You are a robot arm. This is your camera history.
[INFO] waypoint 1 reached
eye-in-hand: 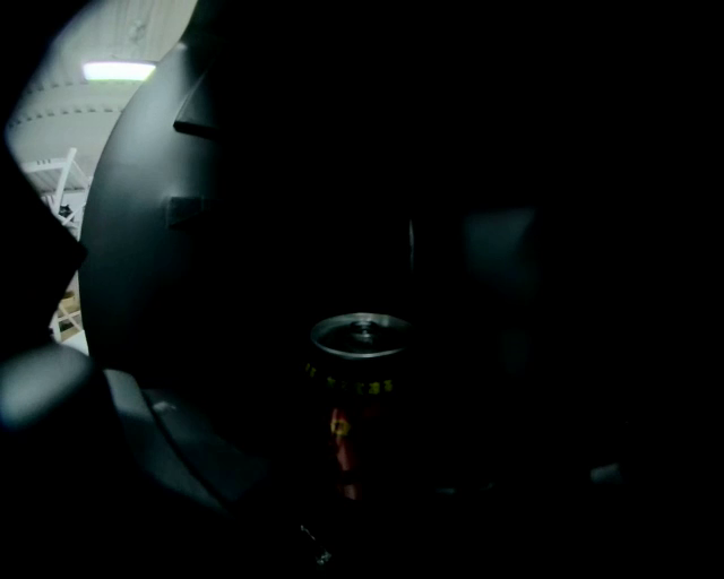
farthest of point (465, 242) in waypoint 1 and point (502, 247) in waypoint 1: point (465, 242) in waypoint 1
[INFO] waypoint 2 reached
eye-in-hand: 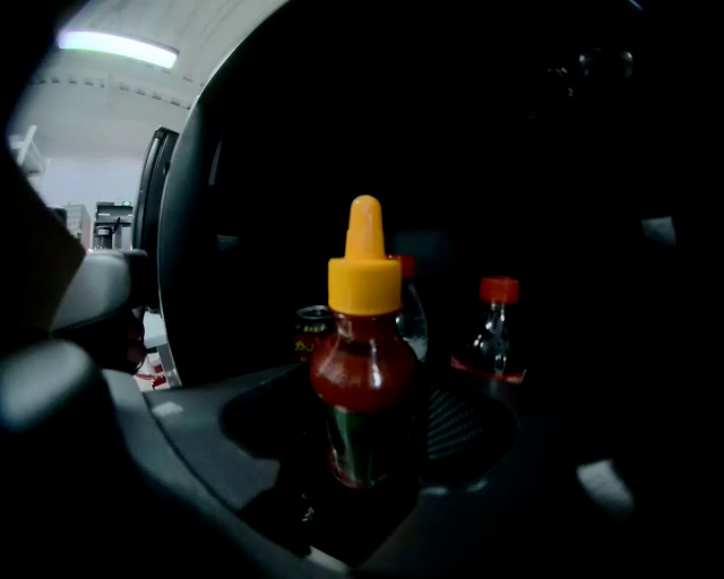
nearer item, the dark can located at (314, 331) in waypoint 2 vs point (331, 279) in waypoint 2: point (331, 279) in waypoint 2
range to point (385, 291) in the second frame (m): 0.064
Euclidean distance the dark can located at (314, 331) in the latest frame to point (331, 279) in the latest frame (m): 0.119
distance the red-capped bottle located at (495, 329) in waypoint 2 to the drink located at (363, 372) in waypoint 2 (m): 0.101
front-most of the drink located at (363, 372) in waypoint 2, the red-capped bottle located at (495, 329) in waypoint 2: drink
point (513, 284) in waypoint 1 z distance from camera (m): 0.167
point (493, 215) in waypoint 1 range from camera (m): 0.176
